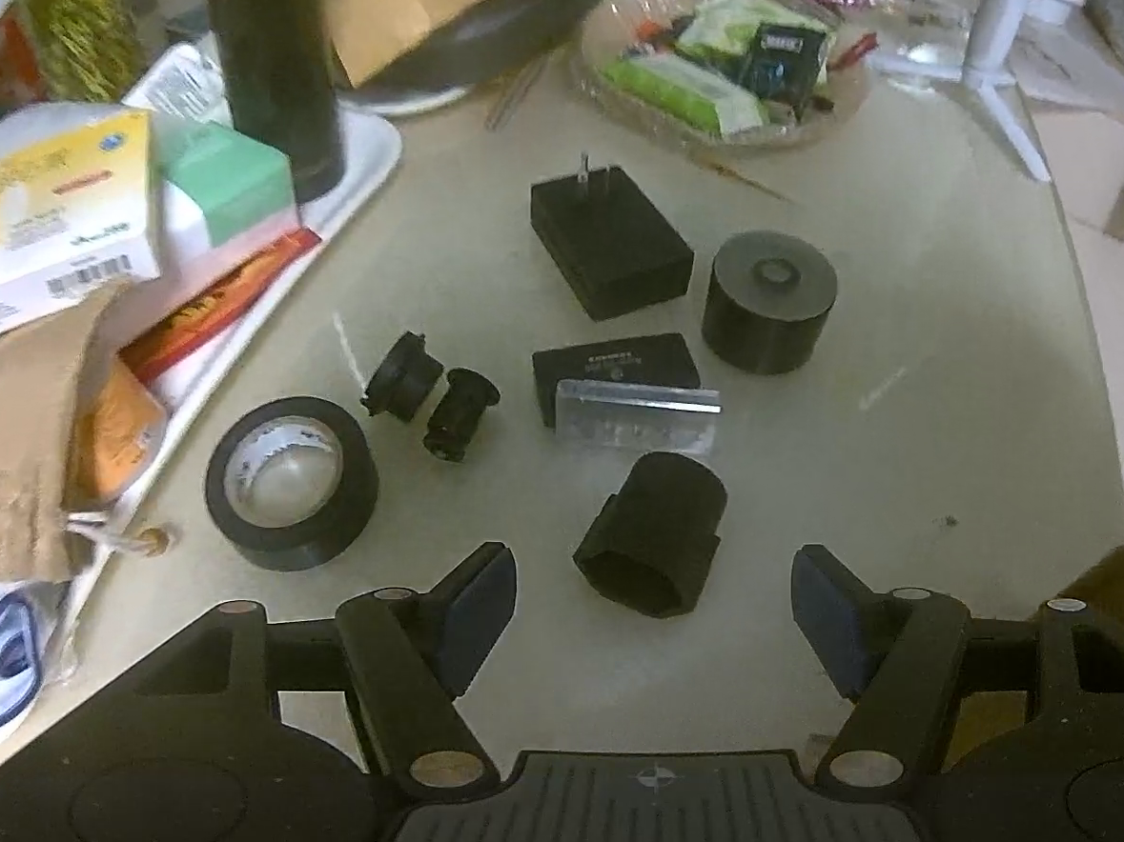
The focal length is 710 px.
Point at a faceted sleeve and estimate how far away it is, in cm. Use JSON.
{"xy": [656, 533], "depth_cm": 23.1}
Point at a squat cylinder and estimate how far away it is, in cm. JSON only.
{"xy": [769, 300], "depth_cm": 30.7}
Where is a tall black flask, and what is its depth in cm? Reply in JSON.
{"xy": [270, 0], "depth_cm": 27.7}
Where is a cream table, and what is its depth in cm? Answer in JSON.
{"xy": [947, 352], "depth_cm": 35.6}
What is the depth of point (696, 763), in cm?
6.3
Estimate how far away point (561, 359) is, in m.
0.305
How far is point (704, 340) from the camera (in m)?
0.342
